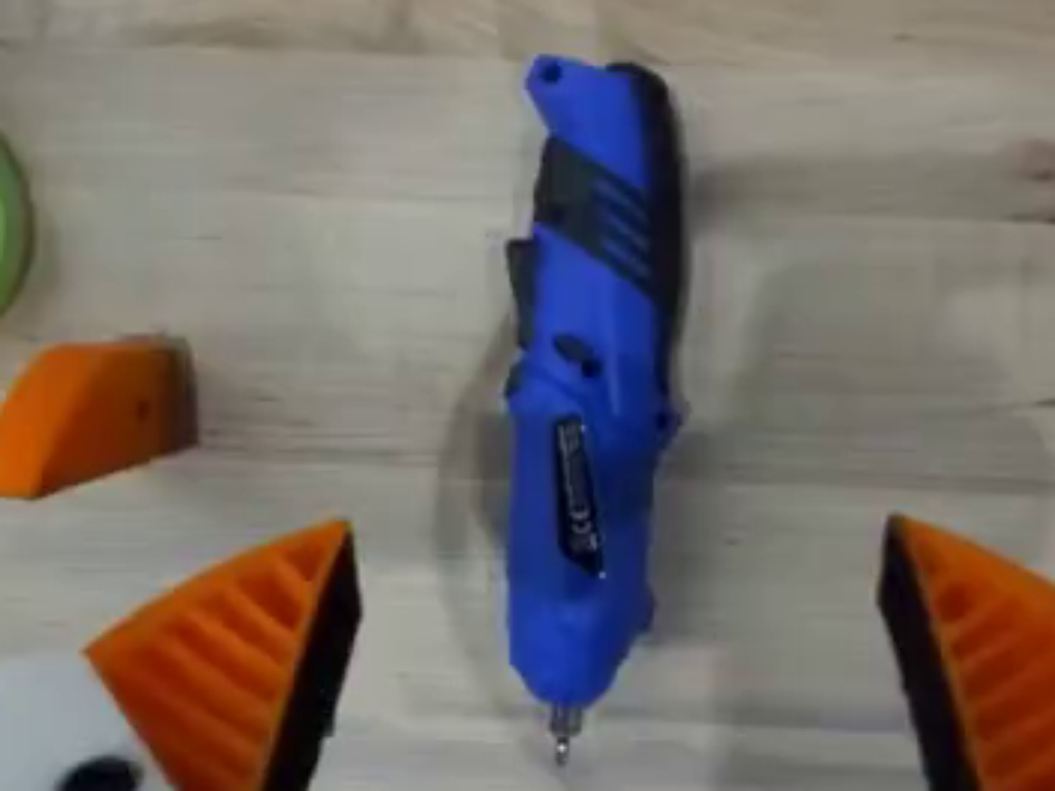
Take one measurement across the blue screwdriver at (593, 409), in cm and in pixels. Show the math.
Actual size ~ 20.0 cm
Edge pixels: (587, 712), (600, 68)
Apparent size = sqrt((600 - 587)**2 + (712 - 68)**2) = 644 px
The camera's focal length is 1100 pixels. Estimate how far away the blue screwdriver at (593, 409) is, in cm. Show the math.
Depth = focal length * actual size / apparent size = 1100 * 20.0 / 644 = 34.2 cm
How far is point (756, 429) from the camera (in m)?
0.376
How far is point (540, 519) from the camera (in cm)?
34.1
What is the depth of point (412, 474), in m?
0.382
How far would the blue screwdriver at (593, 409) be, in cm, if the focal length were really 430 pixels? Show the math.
Depth = focal length * actual size / apparent size = 430 * 20.0 / 644 = 13.4 cm
